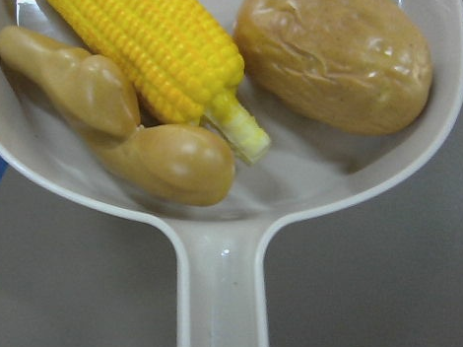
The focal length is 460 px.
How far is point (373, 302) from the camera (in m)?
0.288
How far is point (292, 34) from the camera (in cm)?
19.9
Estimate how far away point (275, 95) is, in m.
0.235
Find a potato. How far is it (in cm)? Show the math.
Location: (323, 39)
Edges: (239, 13), (430, 83)
Size in the image = sqrt((430 - 239)^2 + (83 - 13)^2) = 203 px
Actual size: about 9.2 cm
Distance = focal length * actual size / size in the image = 460 * 9.2 / 203 = 20.8 cm
